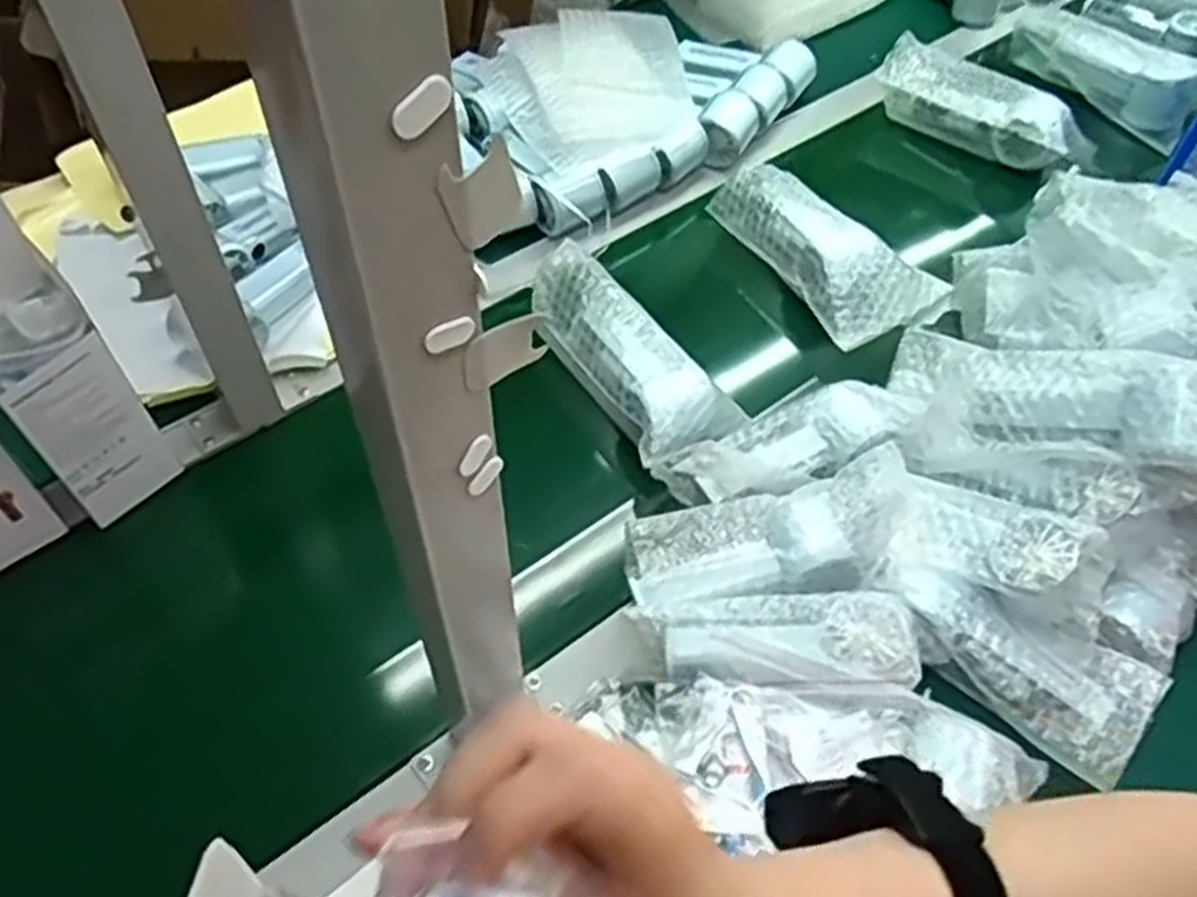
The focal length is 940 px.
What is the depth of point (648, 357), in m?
0.72
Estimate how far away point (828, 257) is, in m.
0.83
